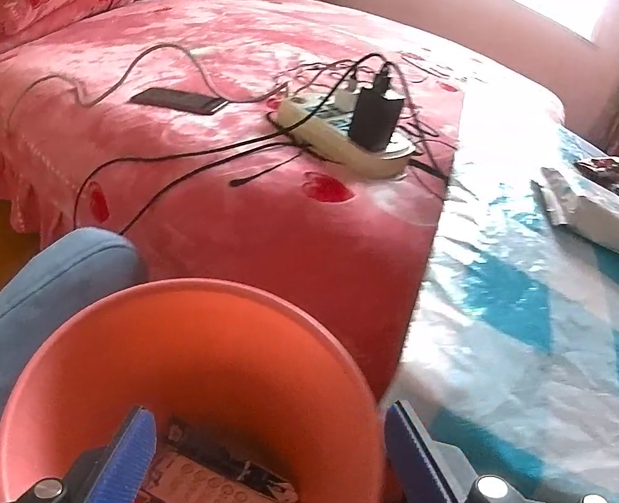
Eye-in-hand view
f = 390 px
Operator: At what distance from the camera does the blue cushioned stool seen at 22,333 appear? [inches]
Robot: Depth: 9.3 inches.
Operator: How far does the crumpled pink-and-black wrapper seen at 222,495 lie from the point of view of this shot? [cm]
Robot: 28.2 centimeters, roughly.
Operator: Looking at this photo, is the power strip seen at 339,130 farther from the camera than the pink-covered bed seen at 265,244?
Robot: Yes
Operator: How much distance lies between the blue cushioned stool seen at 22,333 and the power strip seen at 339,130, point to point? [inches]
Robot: Close to 15.2 inches.
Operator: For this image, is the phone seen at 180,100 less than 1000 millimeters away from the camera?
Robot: Yes
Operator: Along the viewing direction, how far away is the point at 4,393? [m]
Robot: 0.217 meters.
